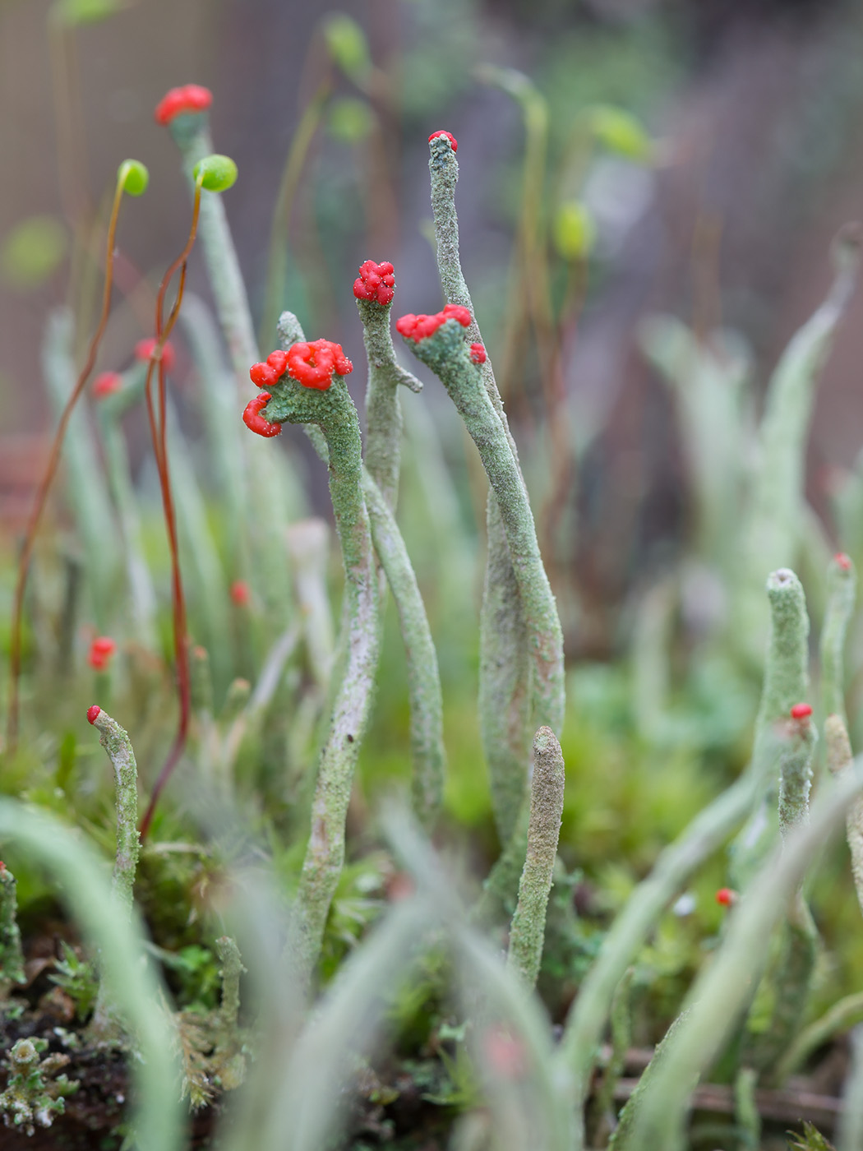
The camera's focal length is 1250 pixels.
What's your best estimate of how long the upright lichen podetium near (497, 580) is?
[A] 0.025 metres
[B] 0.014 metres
A
